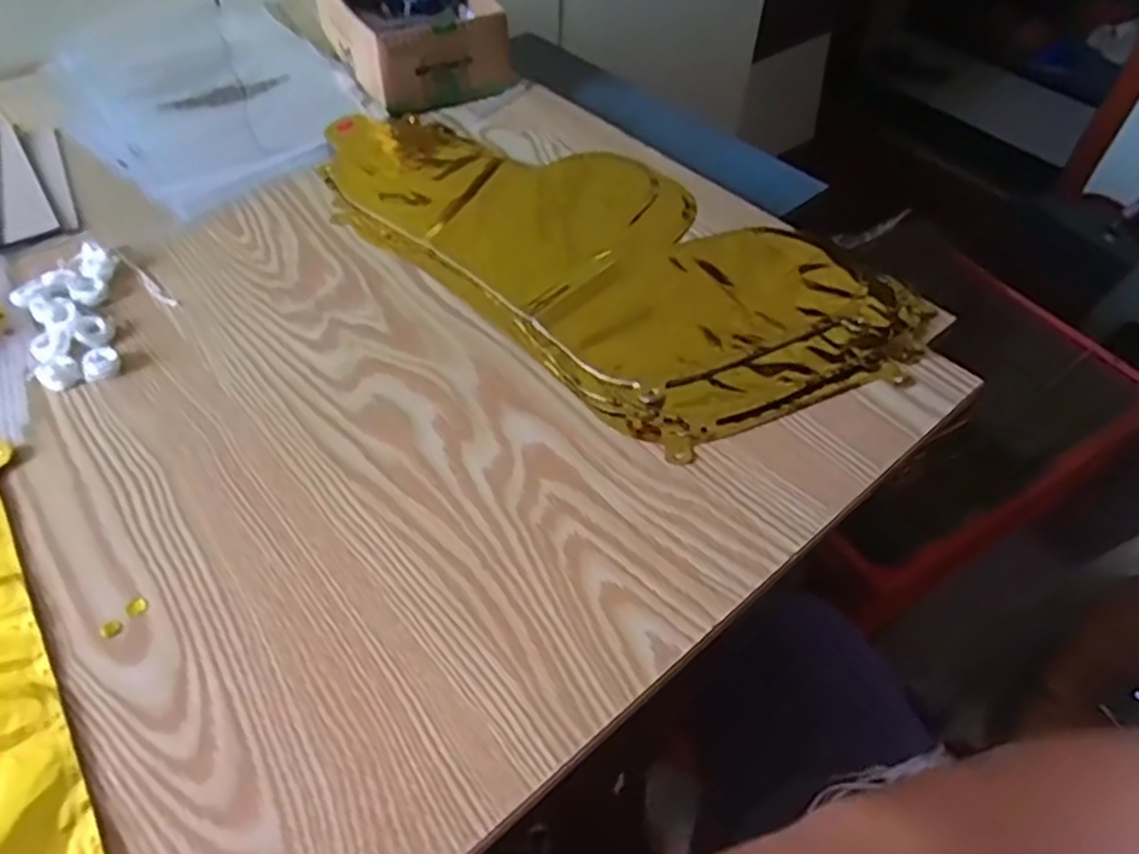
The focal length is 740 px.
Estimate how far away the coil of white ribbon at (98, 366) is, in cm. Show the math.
Edge pixels: (80, 364), (121, 364)
Actual span ≈ 2.4 cm
Apparent span = 121 - 80 = 41 px
Distance = focal length * actual span / apparent span = 740 * 2.4 / 41 = 43.3 cm
